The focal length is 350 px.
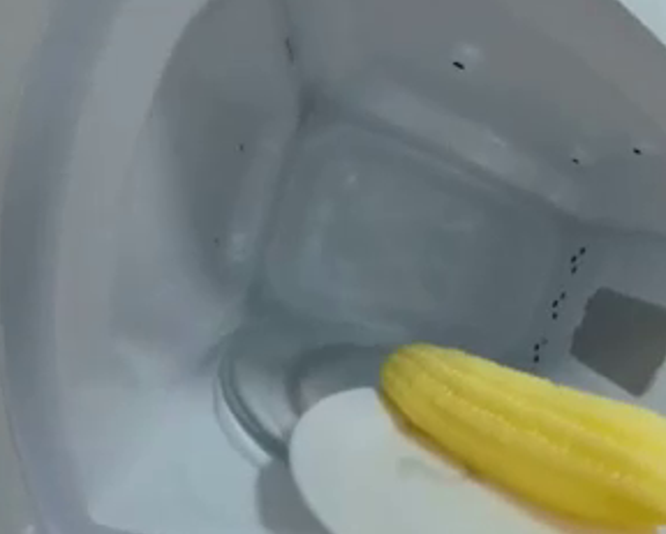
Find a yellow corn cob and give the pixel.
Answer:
(542, 435)

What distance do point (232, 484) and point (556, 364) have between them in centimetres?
29.8

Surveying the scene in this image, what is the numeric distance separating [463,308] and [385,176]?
0.152 m

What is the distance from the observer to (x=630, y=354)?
0.189 metres

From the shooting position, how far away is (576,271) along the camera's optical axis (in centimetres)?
29.8

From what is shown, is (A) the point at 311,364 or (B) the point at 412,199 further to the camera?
(B) the point at 412,199

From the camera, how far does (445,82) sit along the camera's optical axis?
0.216 meters

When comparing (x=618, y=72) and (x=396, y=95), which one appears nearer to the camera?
(x=618, y=72)

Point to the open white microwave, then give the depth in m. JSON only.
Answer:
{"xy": [350, 223], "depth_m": 0.343}

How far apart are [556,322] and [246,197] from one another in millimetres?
303

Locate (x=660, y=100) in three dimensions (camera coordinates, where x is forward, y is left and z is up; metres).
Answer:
(0.089, -0.104, 0.071)

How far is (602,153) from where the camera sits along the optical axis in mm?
190

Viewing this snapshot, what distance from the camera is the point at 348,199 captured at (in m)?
0.340

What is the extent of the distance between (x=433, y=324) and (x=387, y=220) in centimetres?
11.4

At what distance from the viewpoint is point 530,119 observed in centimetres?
20.7

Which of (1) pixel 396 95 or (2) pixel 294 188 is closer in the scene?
(1) pixel 396 95

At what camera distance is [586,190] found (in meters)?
0.252

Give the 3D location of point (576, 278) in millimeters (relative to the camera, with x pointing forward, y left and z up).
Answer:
(293, -235, 1)

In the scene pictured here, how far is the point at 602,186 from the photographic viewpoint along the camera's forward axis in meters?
0.227
